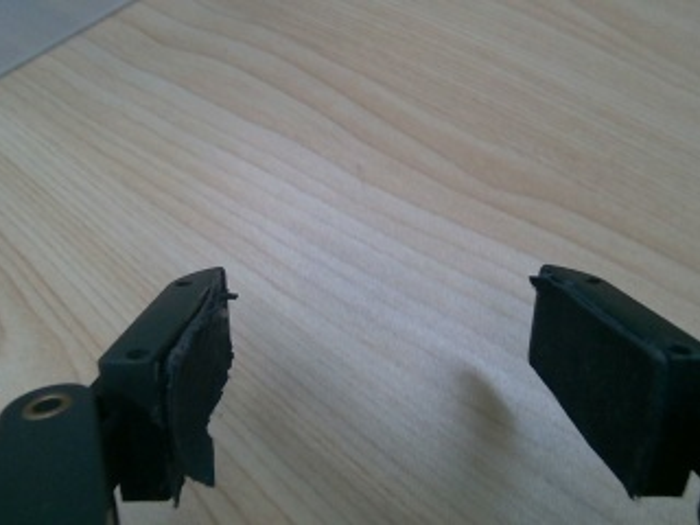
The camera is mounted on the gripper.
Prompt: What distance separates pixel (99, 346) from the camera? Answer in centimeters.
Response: Estimated at 12.0 cm.

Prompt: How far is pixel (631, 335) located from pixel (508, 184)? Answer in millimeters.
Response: It comes to 89 mm.

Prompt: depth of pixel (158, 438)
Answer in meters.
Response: Depth: 0.063 m.

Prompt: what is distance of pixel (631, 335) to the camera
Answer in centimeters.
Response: Somewhere near 7.0 cm.

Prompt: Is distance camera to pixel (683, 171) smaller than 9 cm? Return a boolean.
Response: false

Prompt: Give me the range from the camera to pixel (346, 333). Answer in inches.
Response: Close to 4.9 in.

